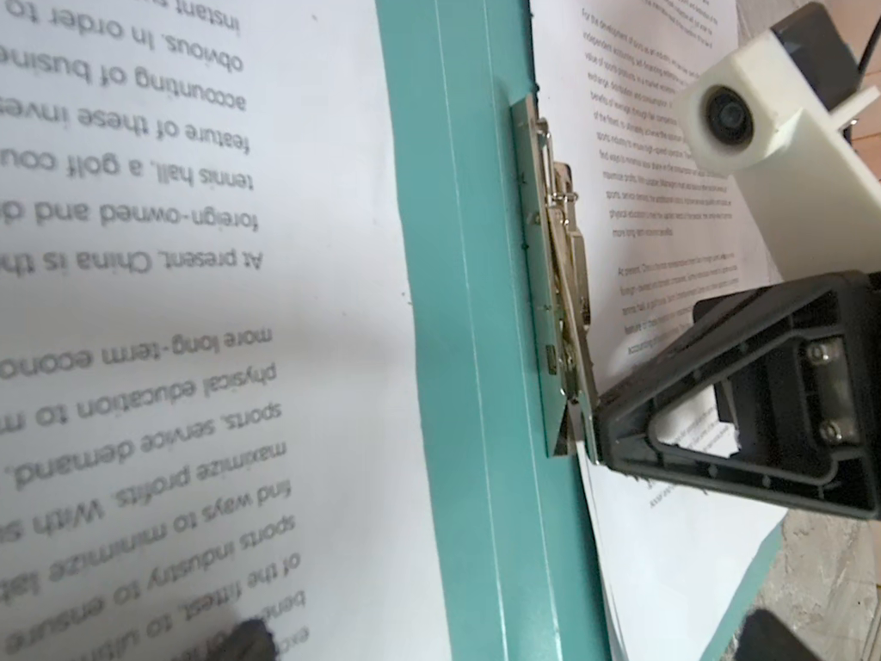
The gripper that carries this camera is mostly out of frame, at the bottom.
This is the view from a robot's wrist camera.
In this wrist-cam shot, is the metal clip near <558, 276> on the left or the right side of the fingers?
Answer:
Aligning the TCP with the metal clip near <558, 276> requires a shift to the right.
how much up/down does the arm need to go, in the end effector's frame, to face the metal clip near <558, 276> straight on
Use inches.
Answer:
On the wrist cam picture, the metal clip near <558, 276> is away from where the fingers aim, vertically, by 0.9 inches up.
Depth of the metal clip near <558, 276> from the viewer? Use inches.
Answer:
From where the picture was taken, the metal clip near <558, 276> is about 6.5 inches away.
